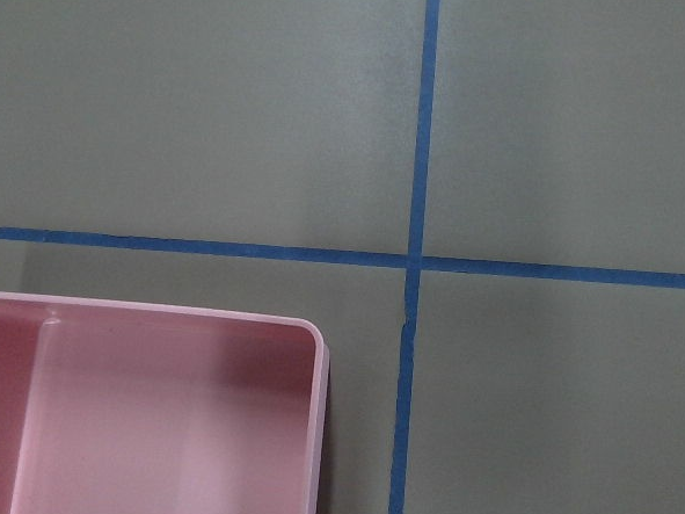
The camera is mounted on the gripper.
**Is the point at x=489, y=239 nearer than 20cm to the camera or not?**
no

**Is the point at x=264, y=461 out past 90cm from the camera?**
no

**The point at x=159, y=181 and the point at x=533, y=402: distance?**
It comes to 32.4cm.

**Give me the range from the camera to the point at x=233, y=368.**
Roughly 39.1cm.

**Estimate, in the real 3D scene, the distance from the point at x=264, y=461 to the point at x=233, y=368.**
6.9cm or so.

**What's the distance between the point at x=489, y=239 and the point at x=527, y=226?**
Roughly 2.9cm in a straight line.

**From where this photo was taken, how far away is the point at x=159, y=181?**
It's roughly 42.3cm from the lens.

